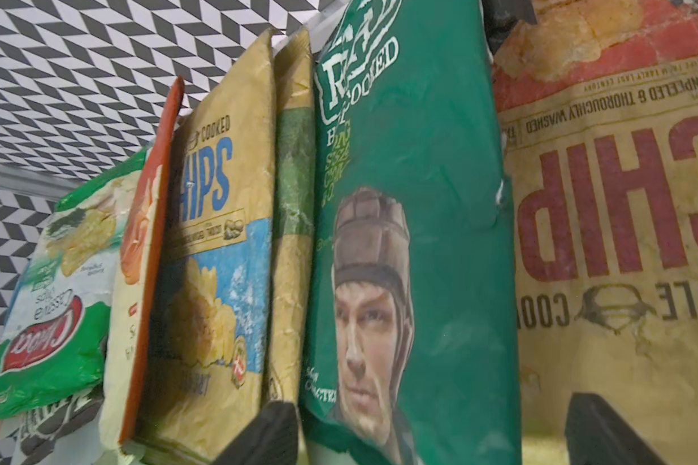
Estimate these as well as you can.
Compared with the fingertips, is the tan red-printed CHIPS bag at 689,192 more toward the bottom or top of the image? Top.
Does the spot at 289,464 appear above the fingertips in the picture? No.
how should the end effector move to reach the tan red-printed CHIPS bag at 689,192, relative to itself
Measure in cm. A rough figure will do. Right by 10 centimeters, up by 3 centimeters, forward by 6 centimeters.
